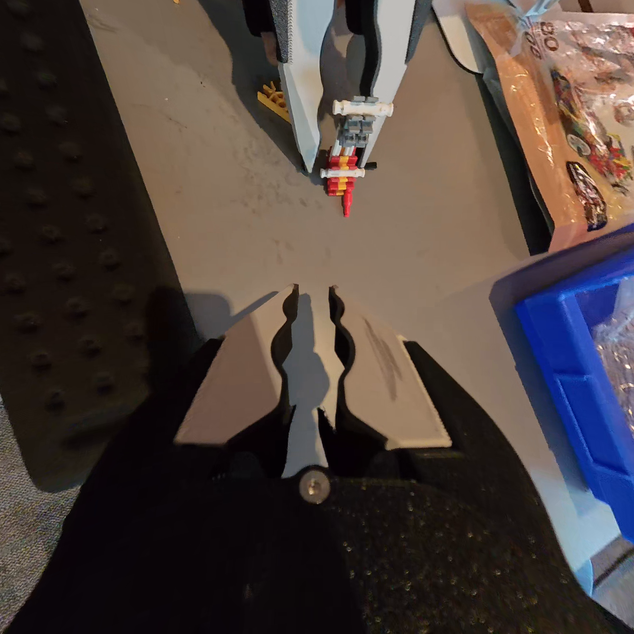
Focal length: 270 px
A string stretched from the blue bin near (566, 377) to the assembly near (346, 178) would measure 221 mm.
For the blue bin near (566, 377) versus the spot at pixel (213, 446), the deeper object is the blue bin near (566, 377).
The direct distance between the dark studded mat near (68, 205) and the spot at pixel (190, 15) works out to 177 mm.
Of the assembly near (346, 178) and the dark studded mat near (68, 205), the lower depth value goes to the dark studded mat.
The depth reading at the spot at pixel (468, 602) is 39 mm.
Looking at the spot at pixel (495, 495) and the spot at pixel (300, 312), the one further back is the spot at pixel (300, 312).
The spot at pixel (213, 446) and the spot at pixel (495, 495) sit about 61 mm from each other.
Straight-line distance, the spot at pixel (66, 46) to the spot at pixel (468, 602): 293 mm.
